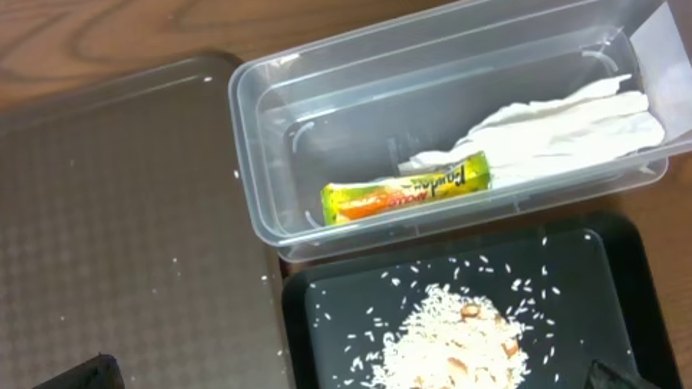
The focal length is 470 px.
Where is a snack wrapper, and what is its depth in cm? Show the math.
Position in the image: (408, 195)
Edge pixels: (323, 207), (488, 171)
Apparent span = √((488 − 323)² + (207 − 171)²) = 169 px
Real span ≈ 13.2 cm
Depth = focal length × real span ÷ apparent span = 470 × 13.2 ÷ 169 = 36.7 cm
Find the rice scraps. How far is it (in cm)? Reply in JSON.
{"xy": [451, 361], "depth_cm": 36.9}
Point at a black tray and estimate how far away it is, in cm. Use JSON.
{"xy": [623, 333], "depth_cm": 35.7}
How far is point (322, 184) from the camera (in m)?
0.406
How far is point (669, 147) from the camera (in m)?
0.307
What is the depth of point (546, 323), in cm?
36.5
